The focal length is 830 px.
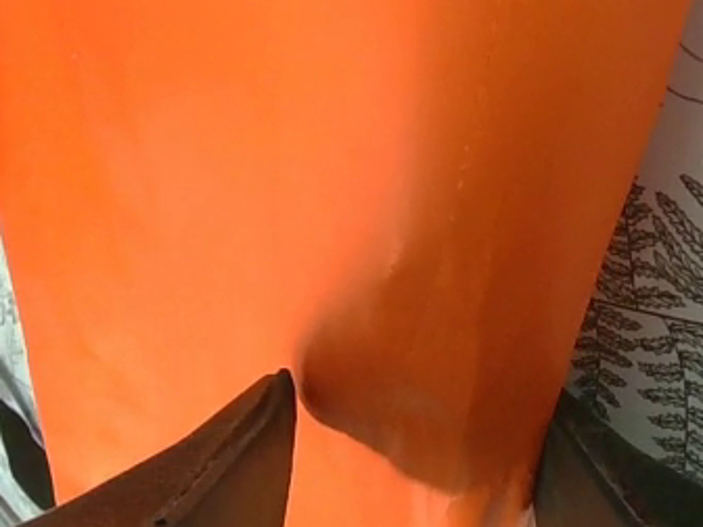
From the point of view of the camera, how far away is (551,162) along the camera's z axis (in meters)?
0.106

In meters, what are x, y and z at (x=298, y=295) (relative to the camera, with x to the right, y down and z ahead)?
(-0.010, 0.006, 0.155)

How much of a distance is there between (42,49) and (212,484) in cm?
15.3

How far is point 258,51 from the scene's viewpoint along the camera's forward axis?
145 mm

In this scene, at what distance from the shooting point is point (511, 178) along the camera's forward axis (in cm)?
10.8

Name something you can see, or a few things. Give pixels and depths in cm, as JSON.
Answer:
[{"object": "paper", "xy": [333, 67], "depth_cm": 13.0}]

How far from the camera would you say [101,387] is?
25.2cm

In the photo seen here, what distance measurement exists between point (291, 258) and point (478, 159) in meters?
0.053

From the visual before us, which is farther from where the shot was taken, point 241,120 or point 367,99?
point 241,120

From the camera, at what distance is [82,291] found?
0.240 m

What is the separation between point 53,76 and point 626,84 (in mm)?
157

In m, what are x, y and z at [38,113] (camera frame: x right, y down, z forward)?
(-0.082, -0.040, 0.226)

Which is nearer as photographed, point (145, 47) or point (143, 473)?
point (143, 473)

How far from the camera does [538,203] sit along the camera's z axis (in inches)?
4.28

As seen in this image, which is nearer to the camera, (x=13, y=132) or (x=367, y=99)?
(x=367, y=99)

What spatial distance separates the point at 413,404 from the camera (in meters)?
0.135

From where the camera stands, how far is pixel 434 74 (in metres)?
0.112

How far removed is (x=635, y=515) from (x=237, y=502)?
0.049m
